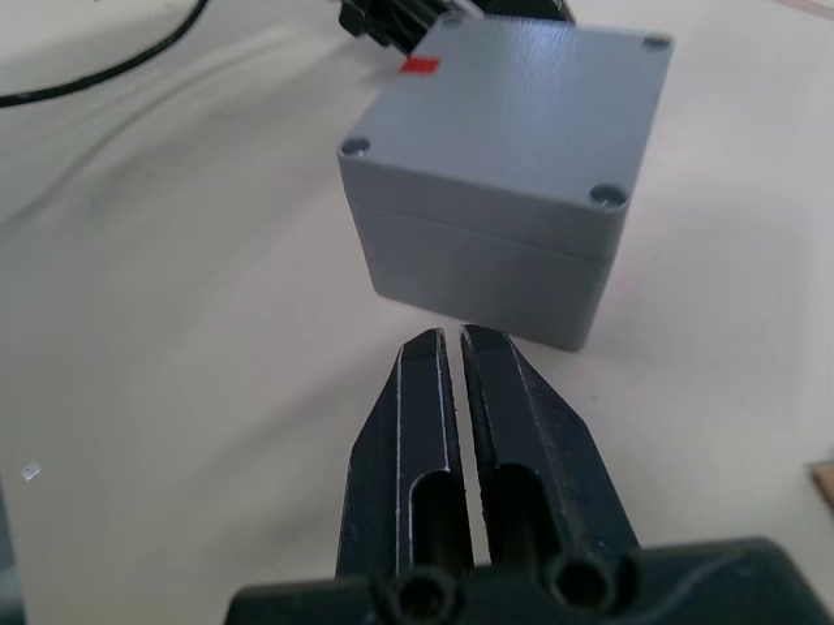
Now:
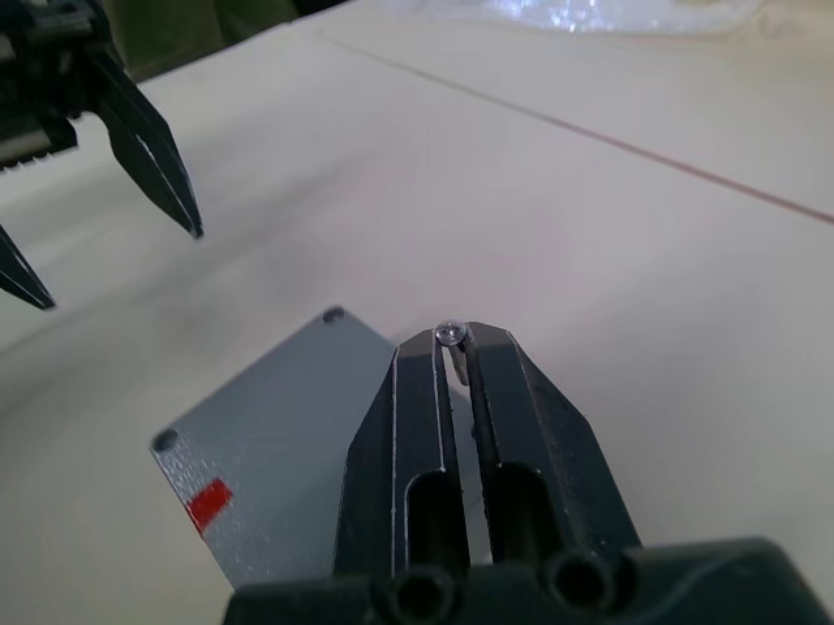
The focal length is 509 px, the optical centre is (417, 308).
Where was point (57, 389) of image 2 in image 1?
[117, 187]
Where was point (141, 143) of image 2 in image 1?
moved
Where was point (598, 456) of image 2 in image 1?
on the gripper
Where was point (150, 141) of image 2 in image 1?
moved
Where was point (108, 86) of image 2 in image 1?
moved
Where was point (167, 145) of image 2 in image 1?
moved
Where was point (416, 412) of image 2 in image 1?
on the gripper
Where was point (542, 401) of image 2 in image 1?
on the gripper
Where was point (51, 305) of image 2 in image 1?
moved
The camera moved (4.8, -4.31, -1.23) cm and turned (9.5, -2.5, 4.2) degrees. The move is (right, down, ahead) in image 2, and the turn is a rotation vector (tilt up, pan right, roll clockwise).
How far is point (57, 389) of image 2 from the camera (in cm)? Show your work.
Match in image 1: (117, 187)
Lens distortion: small
With the camera's turn undone = (117, 187) rotated by (-9.5, 2.5, -4.2) degrees = (148, 296)
Parallax in y = 296 − 389 = -93 px
Pixels from centre = 296 − 308 = -12 px
Depth = (focal length × move down − pixels from centre × move ahead) / parallax = (509 × (-4.31) − (-12) × (-1.23)) / (-93) = (-2193.79 − 14.76) / (-93) = -2208.55 / (-93) = 23.7 cm
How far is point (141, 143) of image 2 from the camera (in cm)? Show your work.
Match in image 1: it moved, so can't triangulate
Depth ≈ 16.5 cm
